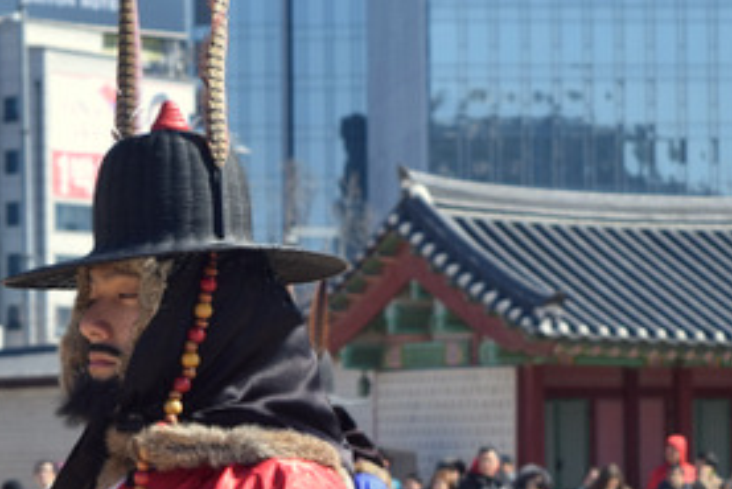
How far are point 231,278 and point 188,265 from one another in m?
0.07

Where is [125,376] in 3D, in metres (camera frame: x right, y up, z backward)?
(-0.38, -0.21, -3.68)

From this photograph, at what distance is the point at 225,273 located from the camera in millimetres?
3676

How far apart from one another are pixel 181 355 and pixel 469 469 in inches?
733

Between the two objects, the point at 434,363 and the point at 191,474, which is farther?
the point at 434,363

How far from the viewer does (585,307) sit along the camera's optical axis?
88.2ft

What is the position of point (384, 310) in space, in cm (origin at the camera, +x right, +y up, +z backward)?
(23, -81, -2885)

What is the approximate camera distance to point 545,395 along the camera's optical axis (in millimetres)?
27343

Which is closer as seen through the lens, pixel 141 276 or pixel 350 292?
pixel 141 276

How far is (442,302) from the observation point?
91.7 feet

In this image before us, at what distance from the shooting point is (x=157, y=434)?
3.50 m

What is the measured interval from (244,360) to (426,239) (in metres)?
24.4

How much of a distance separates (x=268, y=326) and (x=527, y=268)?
79.6 ft

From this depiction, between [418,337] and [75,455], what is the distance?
81.6 ft

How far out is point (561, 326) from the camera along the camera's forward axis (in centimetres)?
2596

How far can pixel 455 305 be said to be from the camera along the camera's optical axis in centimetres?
2756

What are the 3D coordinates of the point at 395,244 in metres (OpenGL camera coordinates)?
(0.35, 0.00, -28.62)

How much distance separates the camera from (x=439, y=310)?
28.3 m

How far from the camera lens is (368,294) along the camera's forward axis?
2891cm

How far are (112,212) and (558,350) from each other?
22.8m
